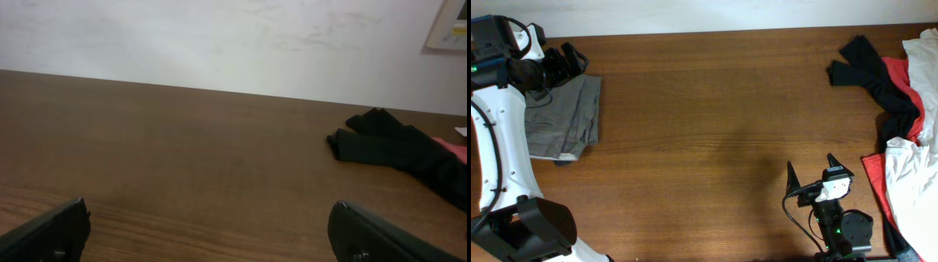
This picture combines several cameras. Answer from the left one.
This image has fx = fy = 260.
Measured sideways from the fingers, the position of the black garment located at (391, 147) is 0.29 m to the right.
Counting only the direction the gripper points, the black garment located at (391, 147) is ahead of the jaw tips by 0.28 m.
